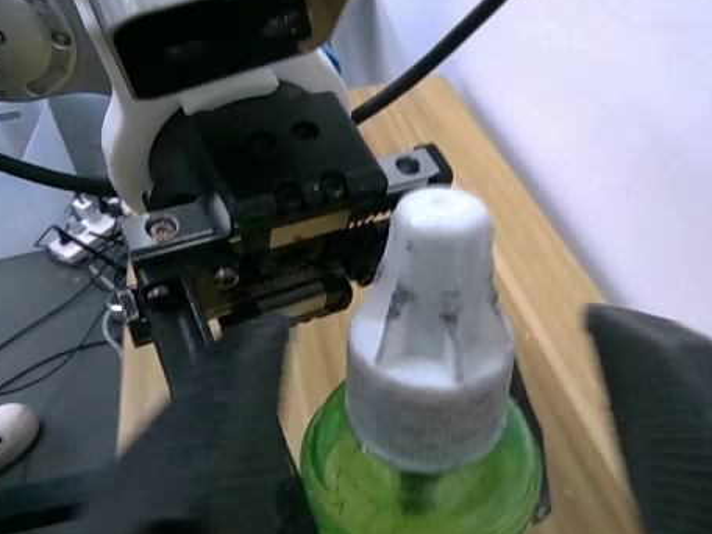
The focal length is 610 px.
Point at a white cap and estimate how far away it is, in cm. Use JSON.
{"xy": [431, 339], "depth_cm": 8.4}
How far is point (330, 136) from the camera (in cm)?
13.7
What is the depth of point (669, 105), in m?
0.373
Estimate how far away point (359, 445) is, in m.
0.100
